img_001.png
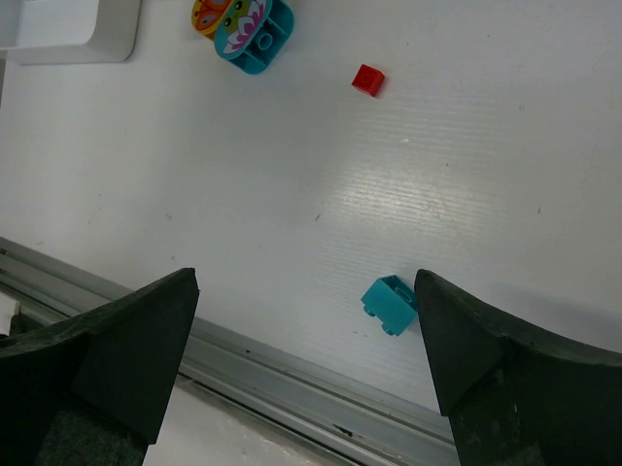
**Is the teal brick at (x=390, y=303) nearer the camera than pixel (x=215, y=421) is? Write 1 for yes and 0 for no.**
1

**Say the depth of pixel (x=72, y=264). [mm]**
443 mm.

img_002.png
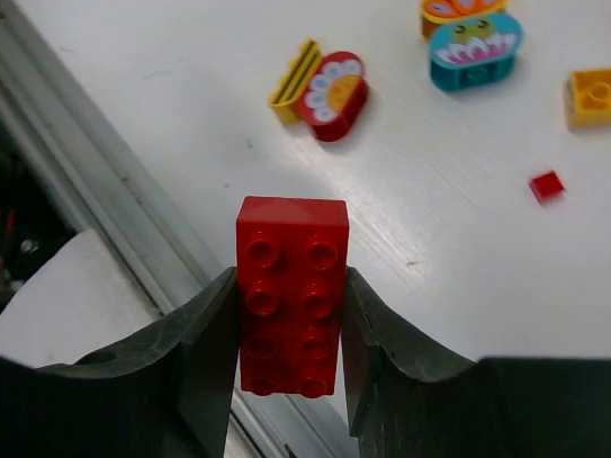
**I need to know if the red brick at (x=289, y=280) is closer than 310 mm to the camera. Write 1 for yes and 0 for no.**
1

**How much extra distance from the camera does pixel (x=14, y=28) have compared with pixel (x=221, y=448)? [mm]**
385 mm.

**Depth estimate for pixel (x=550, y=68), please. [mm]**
317 mm.

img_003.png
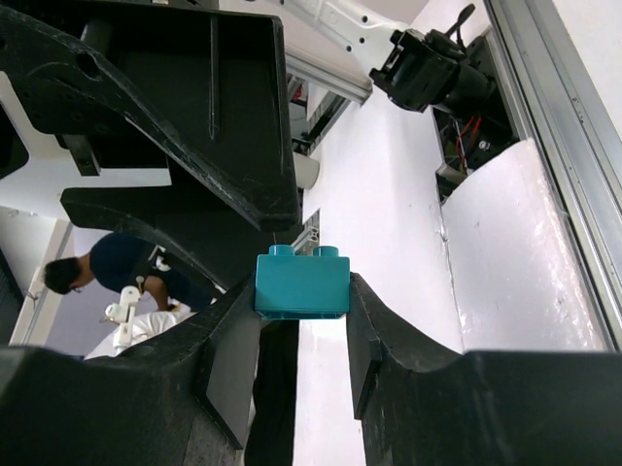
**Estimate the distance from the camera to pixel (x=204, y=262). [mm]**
164 mm.

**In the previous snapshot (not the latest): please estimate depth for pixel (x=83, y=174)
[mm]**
413 mm.

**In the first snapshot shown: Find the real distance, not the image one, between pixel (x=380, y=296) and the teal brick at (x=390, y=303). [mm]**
8 mm.

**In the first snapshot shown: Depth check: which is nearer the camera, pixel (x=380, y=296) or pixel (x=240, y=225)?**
Pixel (x=380, y=296).

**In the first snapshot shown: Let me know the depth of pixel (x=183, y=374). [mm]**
359 mm.

